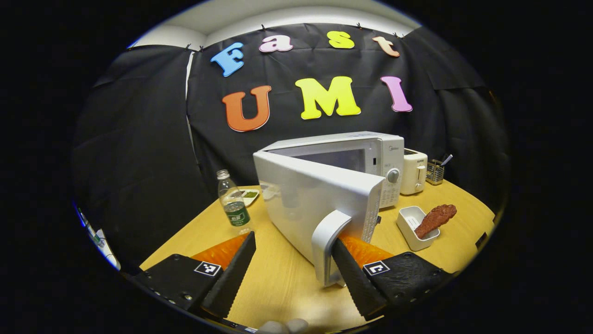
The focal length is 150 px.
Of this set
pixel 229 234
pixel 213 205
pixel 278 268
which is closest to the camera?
pixel 278 268

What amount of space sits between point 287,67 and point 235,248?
3.162 feet

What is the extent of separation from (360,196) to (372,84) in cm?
94.3

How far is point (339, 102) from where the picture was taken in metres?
0.733

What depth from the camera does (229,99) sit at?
0.730 m

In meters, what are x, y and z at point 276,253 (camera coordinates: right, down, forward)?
(-0.043, 0.226, 0.300)

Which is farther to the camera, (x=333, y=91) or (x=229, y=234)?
(x=333, y=91)

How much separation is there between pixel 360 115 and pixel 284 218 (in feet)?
2.491

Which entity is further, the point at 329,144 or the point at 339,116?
the point at 339,116

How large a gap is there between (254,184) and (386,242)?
29.64 inches

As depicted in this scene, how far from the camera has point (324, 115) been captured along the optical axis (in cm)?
76.0

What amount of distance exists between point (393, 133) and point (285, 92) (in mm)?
699

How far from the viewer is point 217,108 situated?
0.734 m

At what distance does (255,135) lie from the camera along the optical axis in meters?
0.793

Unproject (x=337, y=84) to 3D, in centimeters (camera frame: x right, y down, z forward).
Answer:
(24.9, -56.0, 70.4)

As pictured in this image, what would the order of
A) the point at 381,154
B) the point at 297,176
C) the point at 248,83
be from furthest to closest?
the point at 248,83
the point at 381,154
the point at 297,176

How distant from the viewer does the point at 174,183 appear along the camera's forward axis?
24.78 inches

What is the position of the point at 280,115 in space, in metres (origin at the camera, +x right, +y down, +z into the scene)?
(-0.079, -0.341, 0.768)

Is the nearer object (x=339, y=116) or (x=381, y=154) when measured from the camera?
(x=381, y=154)

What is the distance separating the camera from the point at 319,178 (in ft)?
0.495

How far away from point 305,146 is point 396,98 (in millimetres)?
807

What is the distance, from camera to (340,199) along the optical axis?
13.1 centimetres

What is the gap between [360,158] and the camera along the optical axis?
39.6 cm
